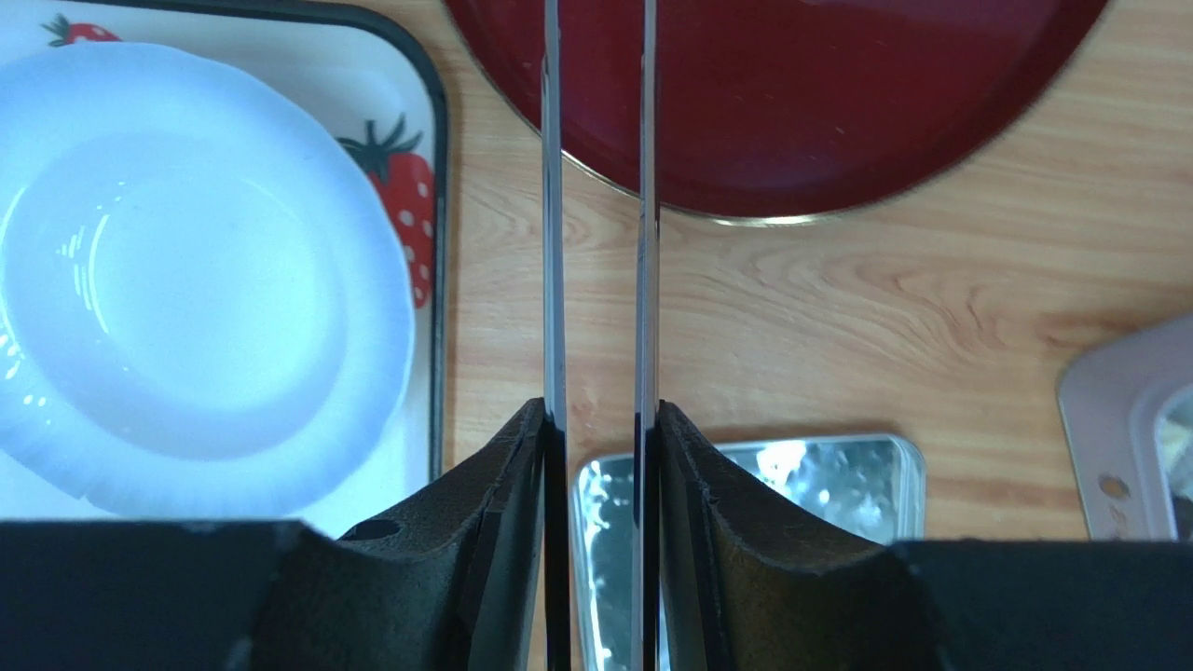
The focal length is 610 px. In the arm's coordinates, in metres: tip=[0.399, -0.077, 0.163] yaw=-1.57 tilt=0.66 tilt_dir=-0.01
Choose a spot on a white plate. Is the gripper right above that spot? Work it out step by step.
White plate: pixel (182, 280)
Spot straight below the gripper: (600, 312)
Error right in the picture ≈ -0.198 m
Error up in the picture ≈ 0.015 m
Picture right, in the arm's axes = (cos(yaw), sin(yaw)) = (cos(-1.57), sin(-1.57)) = (0.001, -1.000)
Picture up, in the arm's axes = (-sin(yaw), cos(yaw)) = (1.000, 0.001)
Move = error right × picture right + error up × picture up = -0.198 × (0.001, -1.000) + 0.015 × (1.000, 0.001) = (0.015, 0.198) m
Target = tip + move = (0.399, -0.077) + (0.015, 0.198) = (0.414, 0.121) m
Length of the move = √(0.015² + 0.198²) = 0.199 m
Lined up (within 0.02 m)? 0.199 ≥ 0.02, so no
